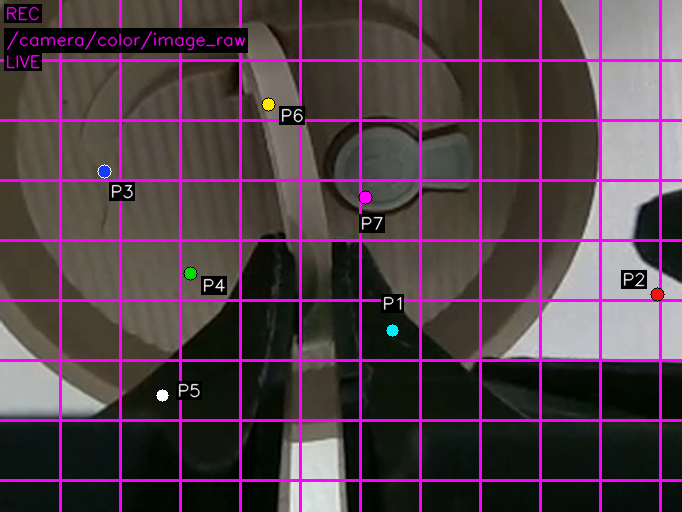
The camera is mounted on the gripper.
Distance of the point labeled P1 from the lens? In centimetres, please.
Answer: 10.4 centimetres.
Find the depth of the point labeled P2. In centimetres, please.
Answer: 24.7 centimetres.
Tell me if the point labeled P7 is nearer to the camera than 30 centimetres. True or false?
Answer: True.
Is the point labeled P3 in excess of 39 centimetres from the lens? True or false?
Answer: False.
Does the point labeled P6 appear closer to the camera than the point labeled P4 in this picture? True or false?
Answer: True.
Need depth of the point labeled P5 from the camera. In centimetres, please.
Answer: 8.5 centimetres.
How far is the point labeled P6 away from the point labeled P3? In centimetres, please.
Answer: 3.6 centimetres.
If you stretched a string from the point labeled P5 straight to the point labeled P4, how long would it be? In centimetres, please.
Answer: 8.3 centimetres.
